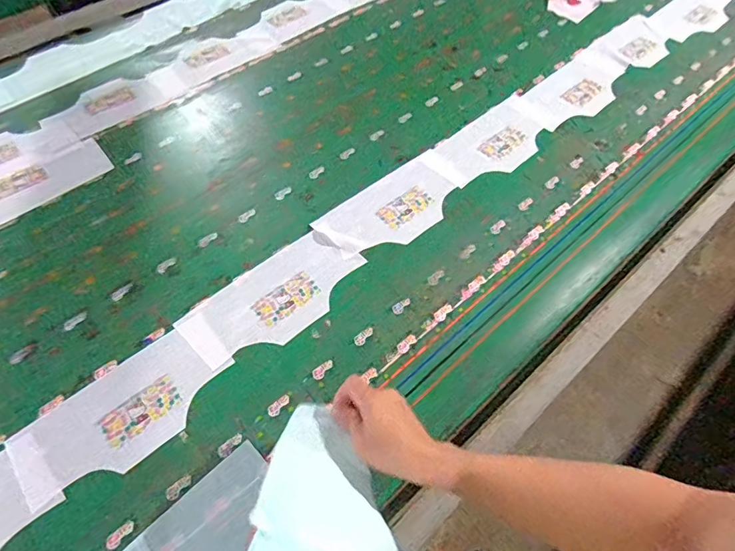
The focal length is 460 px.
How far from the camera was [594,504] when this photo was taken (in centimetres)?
40.6

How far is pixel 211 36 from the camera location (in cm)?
105.0

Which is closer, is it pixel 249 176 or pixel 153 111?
pixel 249 176

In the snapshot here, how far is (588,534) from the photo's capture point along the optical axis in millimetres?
402

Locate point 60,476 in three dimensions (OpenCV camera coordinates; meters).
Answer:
(-0.379, 0.248, 0.572)

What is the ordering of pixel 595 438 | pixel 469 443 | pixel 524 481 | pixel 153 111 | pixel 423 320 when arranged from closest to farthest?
1. pixel 524 481
2. pixel 469 443
3. pixel 423 320
4. pixel 153 111
5. pixel 595 438

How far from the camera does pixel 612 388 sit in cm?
152.0

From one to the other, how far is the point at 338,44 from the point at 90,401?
0.864 m

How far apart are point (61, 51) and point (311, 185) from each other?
0.660 meters

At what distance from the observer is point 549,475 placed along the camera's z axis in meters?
0.427

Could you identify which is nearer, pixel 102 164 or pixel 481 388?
pixel 481 388

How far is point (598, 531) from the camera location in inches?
15.72

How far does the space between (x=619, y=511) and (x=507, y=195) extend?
553mm

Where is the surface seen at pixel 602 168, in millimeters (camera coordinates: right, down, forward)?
(433, -198, 855)

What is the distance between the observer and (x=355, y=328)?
0.686 m

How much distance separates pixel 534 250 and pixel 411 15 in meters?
0.671

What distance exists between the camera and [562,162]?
0.861 meters

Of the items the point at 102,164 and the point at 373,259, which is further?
the point at 102,164

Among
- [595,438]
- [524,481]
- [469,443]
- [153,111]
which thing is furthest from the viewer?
[595,438]

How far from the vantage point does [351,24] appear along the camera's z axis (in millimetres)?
1071

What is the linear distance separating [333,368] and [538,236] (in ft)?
1.337

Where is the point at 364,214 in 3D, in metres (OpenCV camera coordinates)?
(-0.005, -0.105, 0.798)

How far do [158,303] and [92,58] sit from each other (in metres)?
0.637
